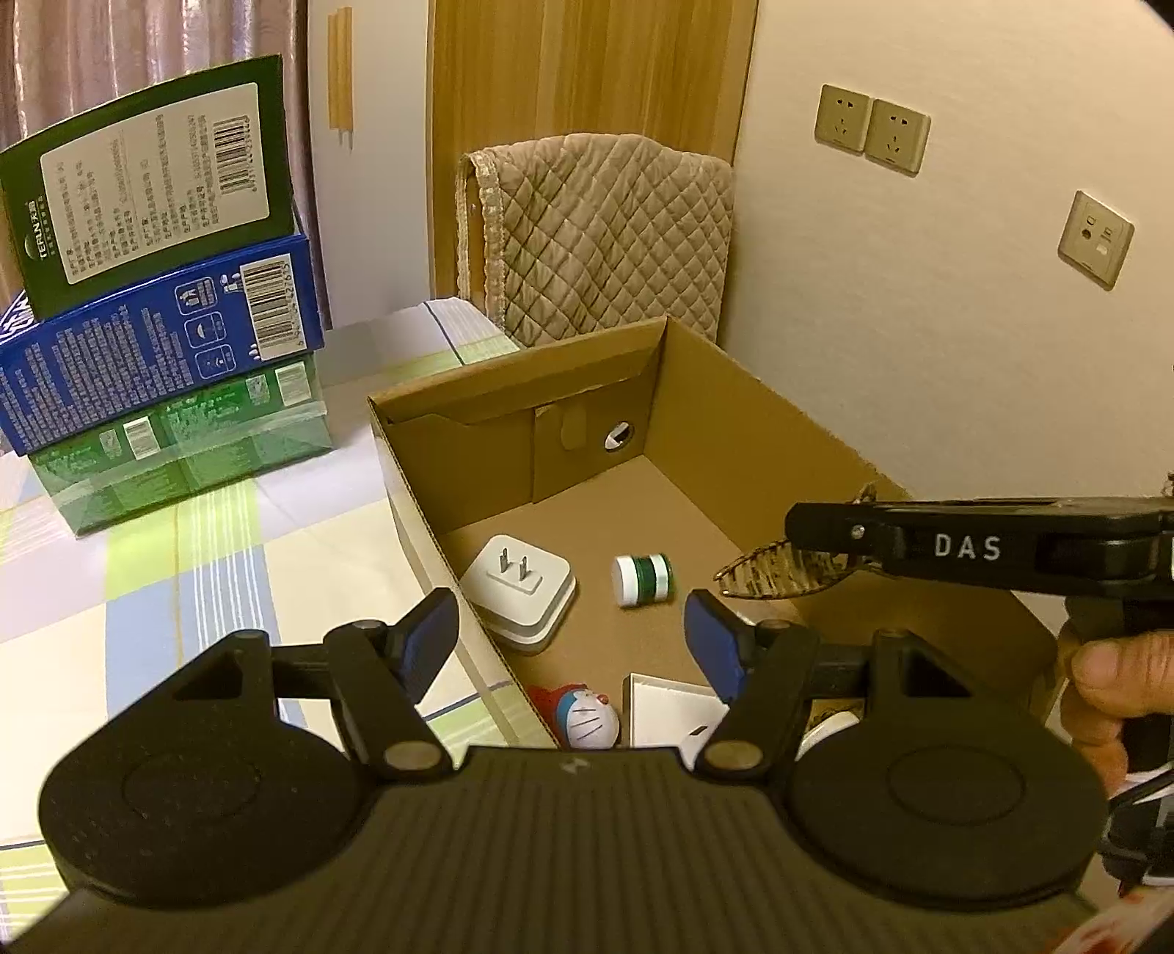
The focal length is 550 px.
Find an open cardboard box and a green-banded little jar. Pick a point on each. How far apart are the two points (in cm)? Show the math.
Open cardboard box: at (742, 397), depth ≈ 33.2 cm
Green-banded little jar: at (643, 578), depth ≈ 33.4 cm
Difference across the image ≈ 12.9 cm
Depth difference = 33.4 − 33.2 = 0.2 cm
Distance = √(difference across the image² + depth difference²) = √(12.9² + 0.2²) = 12.9 cm
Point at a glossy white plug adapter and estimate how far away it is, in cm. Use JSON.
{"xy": [519, 591], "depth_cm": 31.2}
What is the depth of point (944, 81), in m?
0.43
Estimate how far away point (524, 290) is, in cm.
62.0
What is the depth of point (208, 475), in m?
0.37
